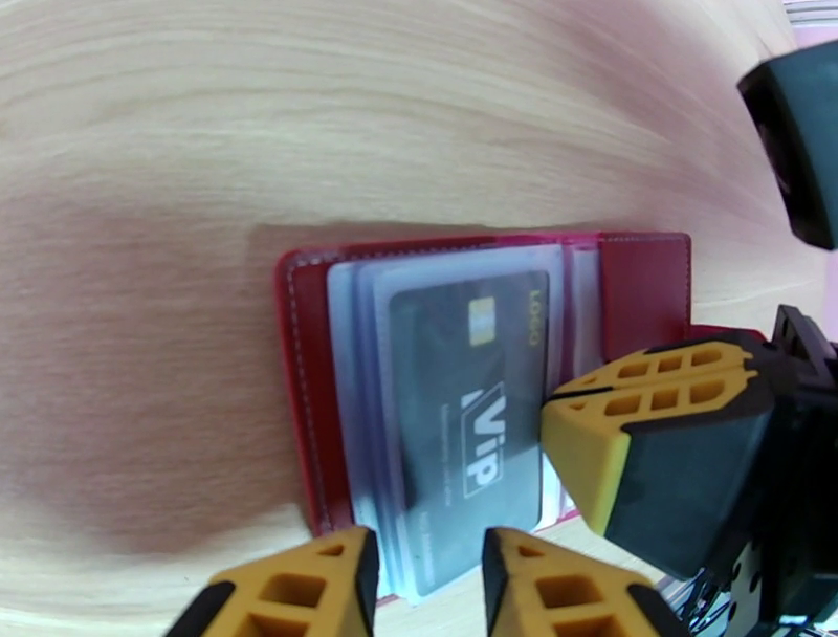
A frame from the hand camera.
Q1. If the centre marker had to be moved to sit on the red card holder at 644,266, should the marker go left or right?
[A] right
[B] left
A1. [A]

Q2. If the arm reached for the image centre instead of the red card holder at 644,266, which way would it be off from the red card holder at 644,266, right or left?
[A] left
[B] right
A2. [A]

